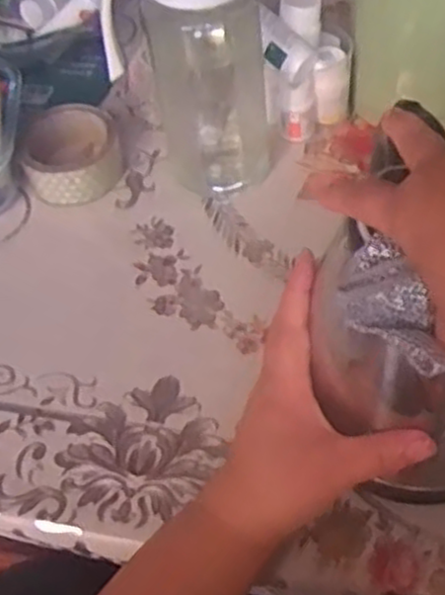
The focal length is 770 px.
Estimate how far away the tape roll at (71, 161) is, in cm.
67.2
